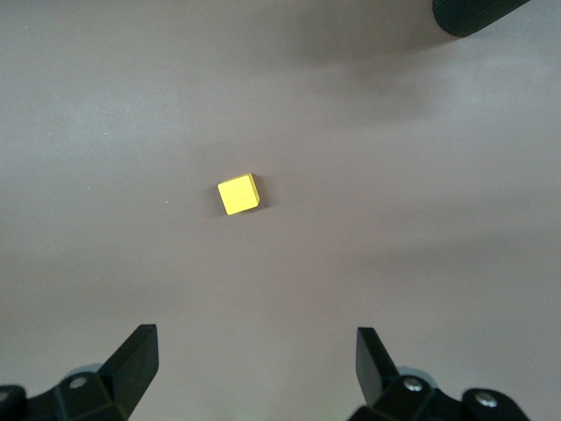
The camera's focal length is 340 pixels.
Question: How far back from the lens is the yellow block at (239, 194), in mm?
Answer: 510 mm.

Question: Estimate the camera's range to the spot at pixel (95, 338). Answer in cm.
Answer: 61 cm.

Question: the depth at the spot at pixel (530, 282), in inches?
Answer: The depth is 23 in.

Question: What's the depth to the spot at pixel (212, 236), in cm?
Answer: 57 cm from the camera.

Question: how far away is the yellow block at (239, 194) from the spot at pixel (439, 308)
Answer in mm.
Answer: Around 405 mm.

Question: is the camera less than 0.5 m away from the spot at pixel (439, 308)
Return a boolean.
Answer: False

